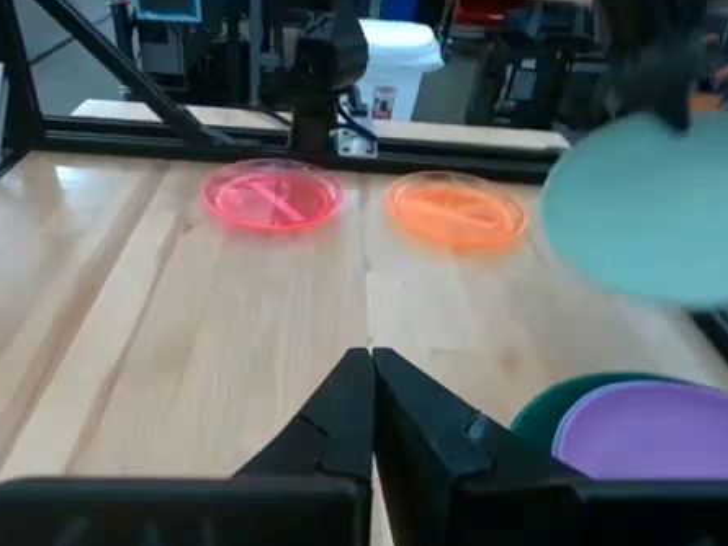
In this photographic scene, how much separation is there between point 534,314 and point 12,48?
0.63 metres

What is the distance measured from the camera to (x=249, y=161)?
25.41 inches

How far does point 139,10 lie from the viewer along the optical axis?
2372mm

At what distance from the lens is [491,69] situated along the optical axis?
303.4 cm

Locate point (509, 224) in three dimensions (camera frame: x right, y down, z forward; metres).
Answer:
(0.160, -0.053, 0.606)

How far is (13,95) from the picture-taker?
0.59 metres

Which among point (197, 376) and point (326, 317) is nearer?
point (197, 376)

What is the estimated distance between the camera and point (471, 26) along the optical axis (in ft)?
11.97

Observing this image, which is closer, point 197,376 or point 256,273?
point 197,376

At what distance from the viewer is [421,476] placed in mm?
72

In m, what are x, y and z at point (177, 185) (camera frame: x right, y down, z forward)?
(-0.218, -0.102, 0.602)

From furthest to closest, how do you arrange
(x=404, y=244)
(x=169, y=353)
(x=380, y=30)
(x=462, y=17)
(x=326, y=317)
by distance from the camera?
1. (x=462, y=17)
2. (x=380, y=30)
3. (x=404, y=244)
4. (x=326, y=317)
5. (x=169, y=353)

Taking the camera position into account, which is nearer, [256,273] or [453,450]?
[453,450]

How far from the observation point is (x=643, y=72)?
1.310ft

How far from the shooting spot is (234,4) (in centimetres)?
265.6

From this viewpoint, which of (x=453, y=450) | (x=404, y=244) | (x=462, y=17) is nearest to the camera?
(x=453, y=450)

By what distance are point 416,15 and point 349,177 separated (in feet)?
11.16

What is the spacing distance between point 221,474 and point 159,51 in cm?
280.5

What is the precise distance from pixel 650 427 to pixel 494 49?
3.05m

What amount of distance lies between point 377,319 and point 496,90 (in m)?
2.78

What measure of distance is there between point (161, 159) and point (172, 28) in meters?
2.31

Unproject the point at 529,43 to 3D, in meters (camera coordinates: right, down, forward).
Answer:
(0.882, -1.238, 2.950)

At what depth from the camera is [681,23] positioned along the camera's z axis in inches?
16.64
